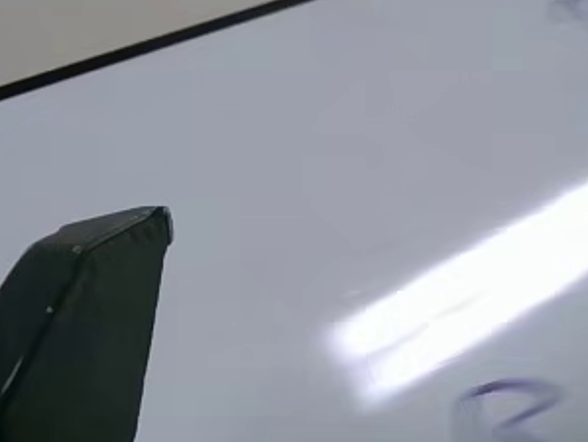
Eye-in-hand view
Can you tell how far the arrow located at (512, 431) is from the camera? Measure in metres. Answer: The arrow located at (512, 431) sits about 0.240 m away.
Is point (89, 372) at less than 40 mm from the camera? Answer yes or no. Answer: no
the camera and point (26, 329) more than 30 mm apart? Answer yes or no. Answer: yes
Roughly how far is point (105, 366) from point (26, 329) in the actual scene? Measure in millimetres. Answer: I get 14 mm.
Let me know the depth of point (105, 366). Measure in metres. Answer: The depth is 0.081 m.
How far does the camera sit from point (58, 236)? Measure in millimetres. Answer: 87 mm.
